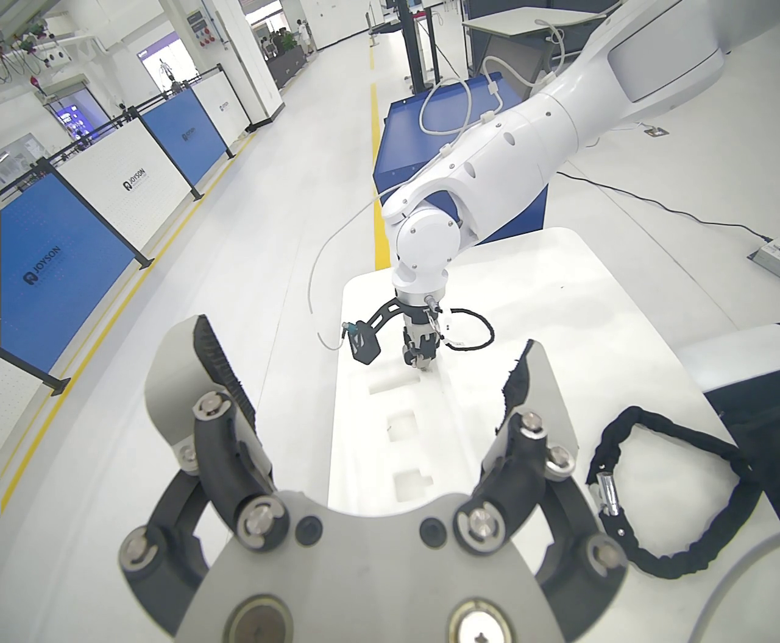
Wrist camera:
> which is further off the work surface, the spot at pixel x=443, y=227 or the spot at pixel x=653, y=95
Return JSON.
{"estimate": "spot at pixel x=653, y=95"}
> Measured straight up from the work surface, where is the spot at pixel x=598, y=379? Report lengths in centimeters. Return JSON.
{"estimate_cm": 0.0}
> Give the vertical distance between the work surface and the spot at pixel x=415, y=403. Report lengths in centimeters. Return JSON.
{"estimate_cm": 2.7}
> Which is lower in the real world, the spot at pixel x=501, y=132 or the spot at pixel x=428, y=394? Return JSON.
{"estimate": "spot at pixel x=428, y=394"}
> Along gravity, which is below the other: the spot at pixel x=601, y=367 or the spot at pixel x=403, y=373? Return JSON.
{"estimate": "spot at pixel x=601, y=367"}
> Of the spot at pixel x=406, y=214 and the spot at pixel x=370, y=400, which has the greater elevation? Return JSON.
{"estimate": "spot at pixel x=406, y=214"}
